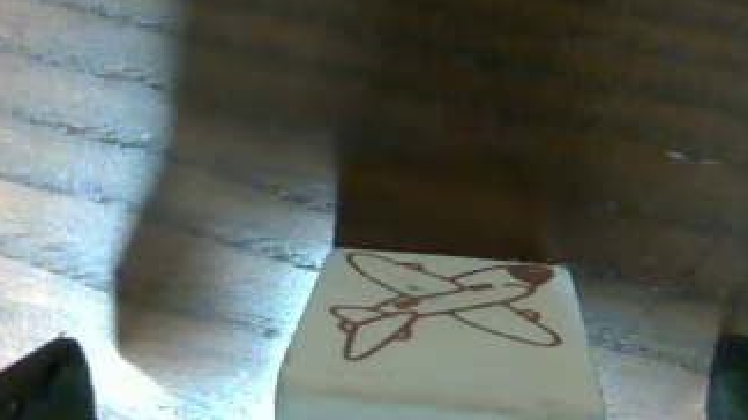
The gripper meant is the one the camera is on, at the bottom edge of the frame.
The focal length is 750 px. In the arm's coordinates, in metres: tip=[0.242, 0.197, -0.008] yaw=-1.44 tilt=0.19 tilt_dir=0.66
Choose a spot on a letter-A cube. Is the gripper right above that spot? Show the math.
Letter-A cube: pixel (437, 386)
Going straight down, the gripper lands at: (390, 407)
Offset right in the picture ≈ 0.006 m
Offset up in the picture ≈ 0.018 m
Picture right, in the arm's axes = (cos(yaw), sin(yaw)) = (cos(-1.44), sin(-1.44)) = (0.130, -0.991)
Picture up, in the arm's axes = (-sin(yaw), cos(yaw)) = (0.991, 0.130)
Move = offset right × picture right + offset up × picture up = 0.006 × (0.130, -0.991) + 0.018 × (0.991, 0.130) = (0.019, -0.004) m
Goal = tip + move = (0.242, 0.197) + (0.019, -0.004) = (0.261, 0.193) m
Distance to move = √(0.019² + (-0.004)²) = 0.019 m
Lined up (within 0.02 m)? 0.019 < 0.02, so yes
